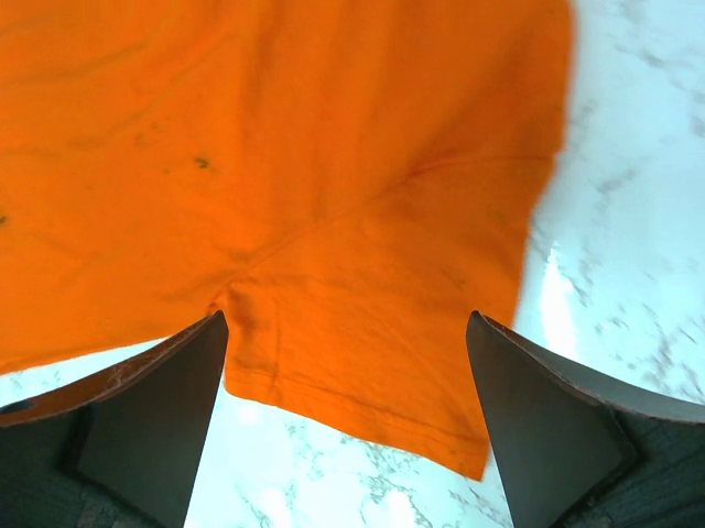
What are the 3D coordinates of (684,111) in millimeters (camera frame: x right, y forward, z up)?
(140, 179, 64)

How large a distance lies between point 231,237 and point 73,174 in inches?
4.98

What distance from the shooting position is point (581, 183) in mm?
196

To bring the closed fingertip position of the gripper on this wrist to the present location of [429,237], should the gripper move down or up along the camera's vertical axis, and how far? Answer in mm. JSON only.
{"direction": "up", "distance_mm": 35}

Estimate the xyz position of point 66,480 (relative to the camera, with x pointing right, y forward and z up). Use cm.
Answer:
(-4.4, 6.7, -3.4)

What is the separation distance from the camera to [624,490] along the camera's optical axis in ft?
0.213

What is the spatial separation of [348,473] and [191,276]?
0.157 meters

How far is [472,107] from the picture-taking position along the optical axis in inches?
7.59

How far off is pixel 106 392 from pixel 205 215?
188 mm

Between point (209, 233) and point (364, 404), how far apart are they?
0.137 m

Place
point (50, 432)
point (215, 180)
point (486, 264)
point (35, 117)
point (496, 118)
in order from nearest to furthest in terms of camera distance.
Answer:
1. point (50, 432)
2. point (496, 118)
3. point (486, 264)
4. point (215, 180)
5. point (35, 117)

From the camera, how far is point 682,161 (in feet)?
0.598

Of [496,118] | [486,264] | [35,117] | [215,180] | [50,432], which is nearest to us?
[50,432]

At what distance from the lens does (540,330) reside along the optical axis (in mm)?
214

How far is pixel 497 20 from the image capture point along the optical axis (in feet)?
0.605

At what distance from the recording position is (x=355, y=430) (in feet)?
0.844

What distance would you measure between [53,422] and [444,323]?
18.9cm

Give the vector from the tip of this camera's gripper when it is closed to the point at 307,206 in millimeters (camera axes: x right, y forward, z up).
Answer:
(-21, 86, 53)

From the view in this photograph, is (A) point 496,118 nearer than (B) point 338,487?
Yes

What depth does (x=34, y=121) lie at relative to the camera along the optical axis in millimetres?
287

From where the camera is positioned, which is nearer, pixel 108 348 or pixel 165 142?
pixel 165 142

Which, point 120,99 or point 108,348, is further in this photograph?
point 108,348

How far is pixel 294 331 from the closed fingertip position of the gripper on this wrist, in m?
0.113

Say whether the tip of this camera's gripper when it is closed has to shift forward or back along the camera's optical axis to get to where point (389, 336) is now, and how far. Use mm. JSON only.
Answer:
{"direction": "forward", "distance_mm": 90}

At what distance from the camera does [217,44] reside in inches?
9.09

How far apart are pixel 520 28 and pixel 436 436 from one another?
0.681 ft

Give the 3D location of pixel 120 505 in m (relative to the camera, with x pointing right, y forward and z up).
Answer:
(-0.044, 0.082, -0.046)
